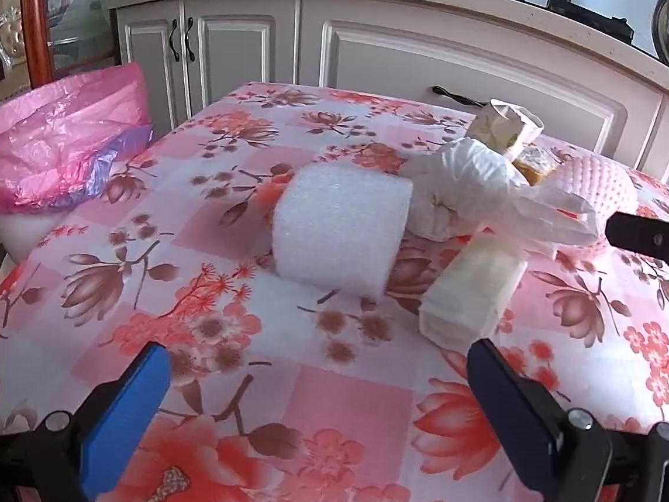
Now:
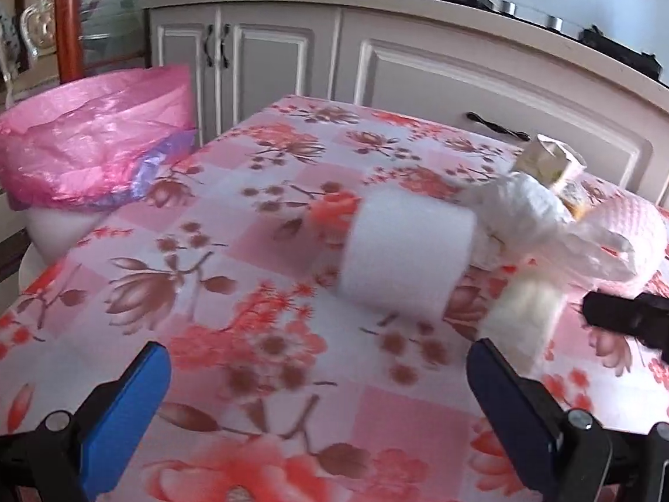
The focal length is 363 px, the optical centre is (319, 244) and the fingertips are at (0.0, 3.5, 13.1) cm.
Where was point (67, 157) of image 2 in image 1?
[24, 163]
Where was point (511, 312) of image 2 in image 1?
[459, 282]
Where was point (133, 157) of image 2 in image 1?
[85, 156]
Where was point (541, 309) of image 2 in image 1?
[494, 279]
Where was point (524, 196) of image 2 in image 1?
[468, 161]
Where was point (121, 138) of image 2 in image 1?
[72, 140]
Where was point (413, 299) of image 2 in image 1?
[351, 275]
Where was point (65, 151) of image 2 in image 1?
[21, 157]
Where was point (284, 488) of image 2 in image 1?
[216, 468]
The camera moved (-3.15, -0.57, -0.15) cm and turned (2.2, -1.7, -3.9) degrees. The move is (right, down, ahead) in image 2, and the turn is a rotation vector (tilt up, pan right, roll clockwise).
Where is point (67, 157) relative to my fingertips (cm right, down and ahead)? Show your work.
Same point in image 1: (24, 163)
Lens distortion: too large to triangulate
Estimated depth ≈ 23.7 cm
Right of the camera ≈ -20.6 cm
Down from the camera ≈ -7.1 cm
From the fingertips = (right, down, depth) − fingertips = (-20.6, -7.1, 23.7) − (0.0, 3.5, 13.1) = (-20.6, -10.6, 10.6) cm
Would the fingertips close on that exact spot? no
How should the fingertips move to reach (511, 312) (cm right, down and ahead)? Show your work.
Same point in image 1: (459, 282)
Lens distortion: too large to triangulate
Estimated depth ≈ 18.3 cm
Right of the camera ≈ 10.9 cm
Down from the camera ≈ 3.9 cm
From the fingertips = (right, down, depth) − fingertips = (10.9, 3.9, 18.3) − (0.0, 3.5, 13.1) = (10.9, 0.4, 5.2) cm
Would the fingertips close on that exact spot? no
